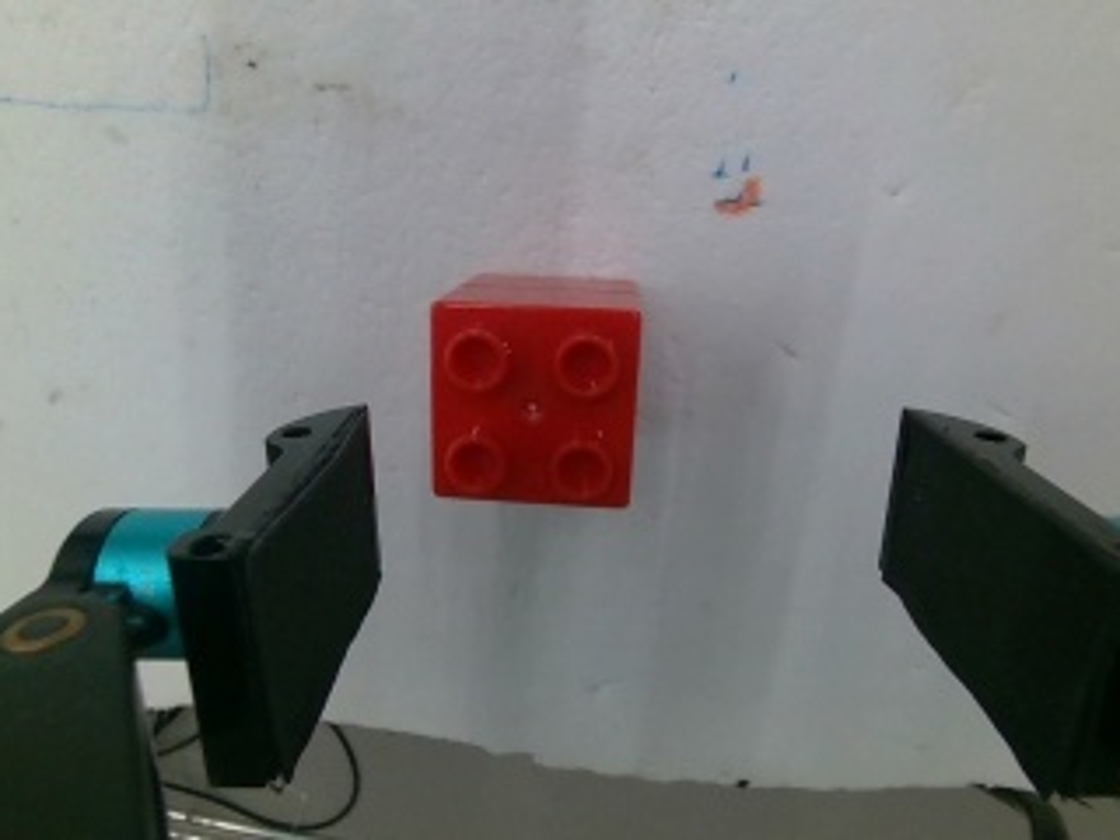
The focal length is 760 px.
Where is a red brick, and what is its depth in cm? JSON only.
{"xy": [537, 386], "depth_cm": 11.4}
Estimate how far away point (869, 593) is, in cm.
16.1
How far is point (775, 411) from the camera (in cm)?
15.2
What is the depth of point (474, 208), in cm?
14.6
